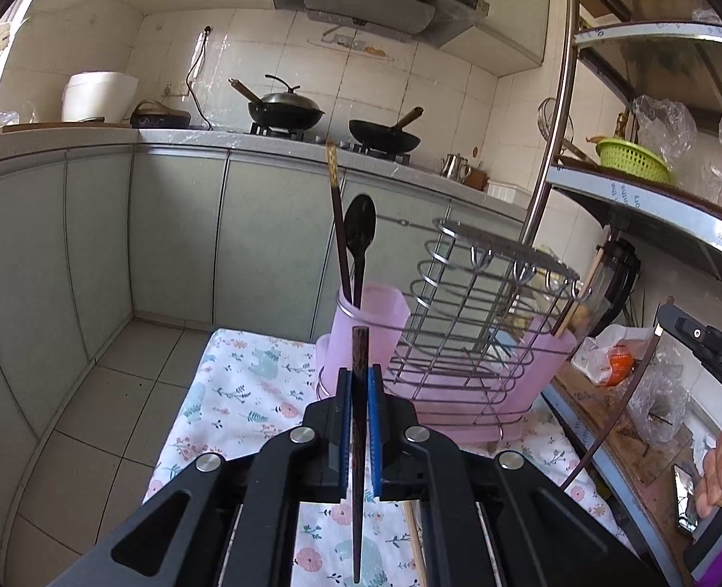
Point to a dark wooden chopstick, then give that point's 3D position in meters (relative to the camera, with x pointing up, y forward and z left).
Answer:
[358,466], at (-0.071, 0.111, 0.001)

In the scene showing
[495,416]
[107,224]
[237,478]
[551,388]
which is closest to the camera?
[237,478]

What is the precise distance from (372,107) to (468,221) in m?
0.793

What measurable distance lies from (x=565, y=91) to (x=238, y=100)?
1.392 metres

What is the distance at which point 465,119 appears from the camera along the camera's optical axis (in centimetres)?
141.1

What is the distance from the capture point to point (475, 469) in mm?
69

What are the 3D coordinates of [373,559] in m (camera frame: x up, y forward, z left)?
(-0.220, 0.180, -0.011)

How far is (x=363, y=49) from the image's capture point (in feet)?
3.872

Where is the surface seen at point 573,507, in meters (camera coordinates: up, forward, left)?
(-0.049, 0.044, -0.049)

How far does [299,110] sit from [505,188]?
0.883 meters

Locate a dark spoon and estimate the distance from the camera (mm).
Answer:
[361, 233], 255 mm

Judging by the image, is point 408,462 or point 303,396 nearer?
point 408,462

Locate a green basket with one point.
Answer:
(630, 157)

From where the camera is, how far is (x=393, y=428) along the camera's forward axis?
86 mm

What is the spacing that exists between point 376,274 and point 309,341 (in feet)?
1.235

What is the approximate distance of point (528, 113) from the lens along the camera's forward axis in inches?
43.23

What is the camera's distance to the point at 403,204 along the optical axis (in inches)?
40.04

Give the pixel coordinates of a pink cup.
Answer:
[368,317]

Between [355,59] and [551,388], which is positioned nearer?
[551,388]

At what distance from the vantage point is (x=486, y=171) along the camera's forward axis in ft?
4.727

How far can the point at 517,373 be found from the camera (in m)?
0.307

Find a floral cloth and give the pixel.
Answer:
(249, 392)
